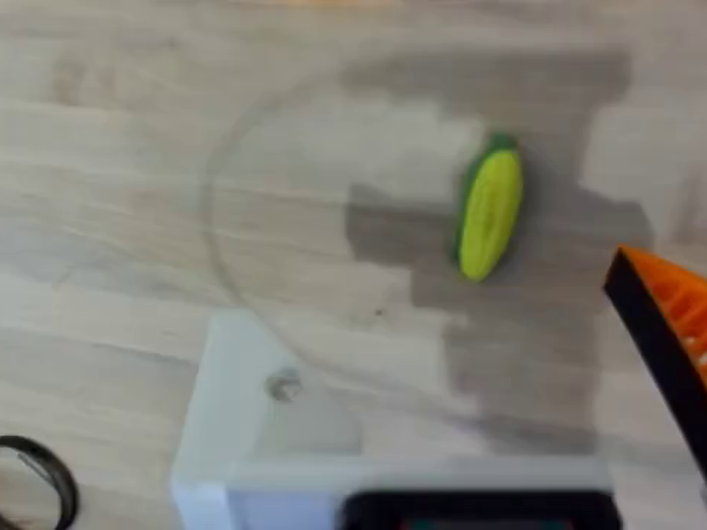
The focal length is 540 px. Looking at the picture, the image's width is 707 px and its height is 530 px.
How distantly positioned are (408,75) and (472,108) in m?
0.049

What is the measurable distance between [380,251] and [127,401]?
0.767 feet

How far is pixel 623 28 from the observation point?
13.41 inches

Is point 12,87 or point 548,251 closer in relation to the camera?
point 548,251

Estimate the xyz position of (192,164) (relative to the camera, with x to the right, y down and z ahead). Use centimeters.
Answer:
(-12.2, -7.7, 40.8)

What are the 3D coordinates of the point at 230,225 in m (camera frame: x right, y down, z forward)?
(-0.092, -0.029, 0.400)

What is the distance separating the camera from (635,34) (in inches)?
13.36

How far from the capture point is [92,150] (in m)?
0.423

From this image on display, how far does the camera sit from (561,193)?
35.2 centimetres

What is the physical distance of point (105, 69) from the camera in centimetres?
41.5

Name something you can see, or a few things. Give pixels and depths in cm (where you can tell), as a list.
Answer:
- bare white holder (248, 426)
- vegetable (489, 208): 32.2 cm

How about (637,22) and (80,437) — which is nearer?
(637,22)

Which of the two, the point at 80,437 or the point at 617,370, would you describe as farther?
the point at 80,437

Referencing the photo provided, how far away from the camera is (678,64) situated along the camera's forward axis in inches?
13.19

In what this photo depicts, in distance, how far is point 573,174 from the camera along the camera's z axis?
350 millimetres

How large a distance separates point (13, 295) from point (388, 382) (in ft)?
1.024

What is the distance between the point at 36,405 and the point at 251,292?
0.695ft

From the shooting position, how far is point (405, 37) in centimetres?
37.1
